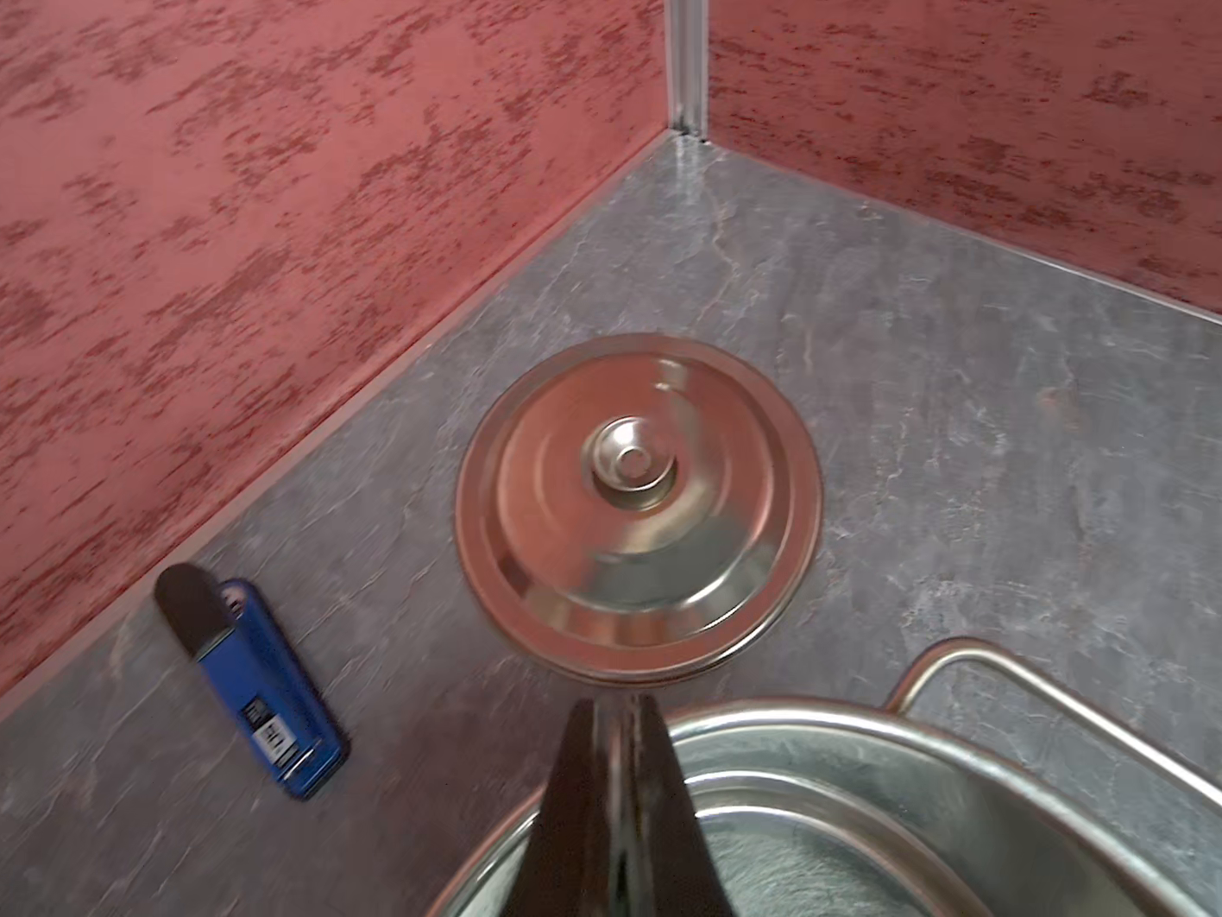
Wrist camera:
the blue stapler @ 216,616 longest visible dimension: 15 cm
